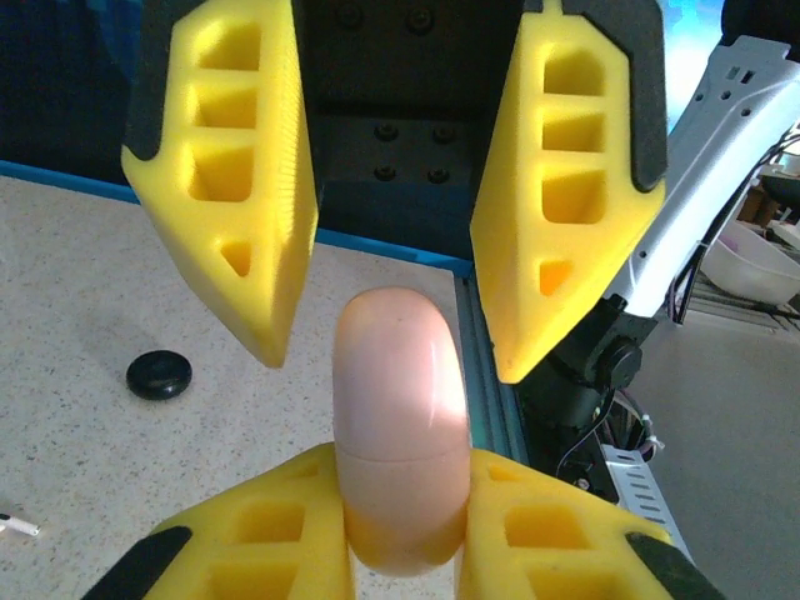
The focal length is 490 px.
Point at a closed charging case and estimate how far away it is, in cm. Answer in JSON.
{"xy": [400, 426], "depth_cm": 6.4}
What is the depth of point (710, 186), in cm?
33.1
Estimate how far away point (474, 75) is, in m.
0.120
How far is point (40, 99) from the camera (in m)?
0.641
